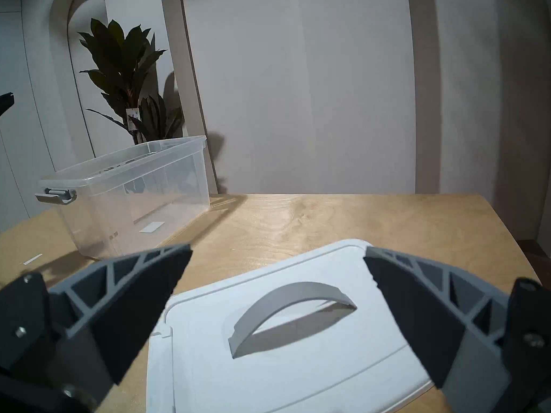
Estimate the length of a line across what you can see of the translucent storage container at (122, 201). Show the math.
Physical span: about 26.8 cm
Edge pixels: (64, 221), (205, 176)
Span in the image = sqrt((205 - 64)^2 + (221 - 176)^2) = 148 px
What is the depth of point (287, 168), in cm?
167.7
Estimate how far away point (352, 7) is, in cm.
112.1
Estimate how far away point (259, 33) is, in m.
1.463
